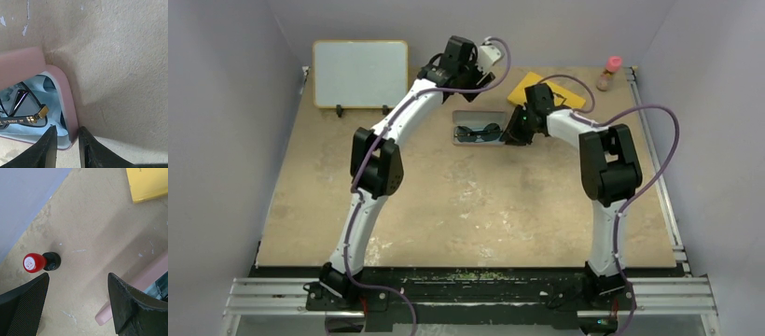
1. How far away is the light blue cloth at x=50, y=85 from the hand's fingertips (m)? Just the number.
0.036
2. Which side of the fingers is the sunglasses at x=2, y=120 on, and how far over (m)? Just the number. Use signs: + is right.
-0.053
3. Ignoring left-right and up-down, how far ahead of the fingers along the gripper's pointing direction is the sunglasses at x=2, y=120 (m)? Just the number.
0.008
